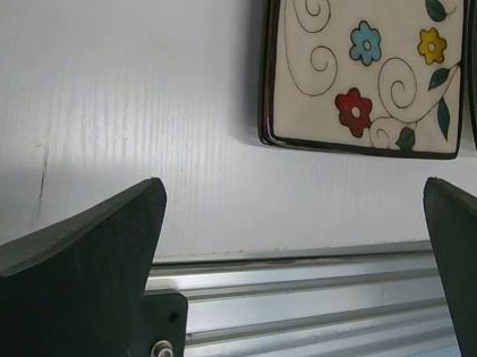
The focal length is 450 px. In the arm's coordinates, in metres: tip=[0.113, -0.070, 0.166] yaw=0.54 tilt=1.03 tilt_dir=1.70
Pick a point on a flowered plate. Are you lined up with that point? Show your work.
Flowered plate: pixel (364, 39)
Going straight down, the gripper lands at: (154, 164)
Offset right in the picture ≈ 0.160 m
Offset up in the picture ≈ 0.096 m
Picture right, in the arm's axes = (cos(yaw), sin(yaw)) = (cos(0.54), sin(0.54)) = (0.858, 0.514)
Picture up, in the arm's axes = (-sin(yaw), cos(yaw)) = (-0.514, 0.858)
Move = offset right × picture right + offset up × picture up = 0.160 × (0.858, 0.514) + 0.096 × (-0.514, 0.858) = (0.088, 0.165) m
Target = tip + move = (0.113, -0.070) + (0.088, 0.165) = (0.201, 0.095) m
Length of the move = √(0.088² + 0.165²) = 0.187 m
Lined up (within 0.02 m)? 0.187 ≥ 0.02, so no
